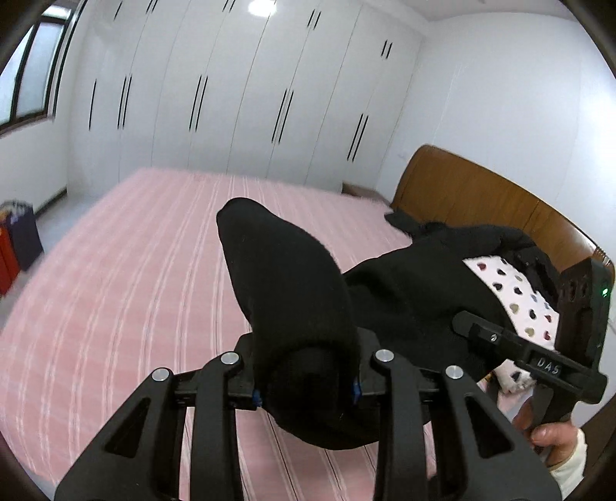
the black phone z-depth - not in frame
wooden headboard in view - Y
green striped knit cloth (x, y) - not visible
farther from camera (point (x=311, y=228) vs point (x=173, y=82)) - point (x=173, y=82)
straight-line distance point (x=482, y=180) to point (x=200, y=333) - 161.9 centimetres
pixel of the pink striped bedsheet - (x=127, y=277)
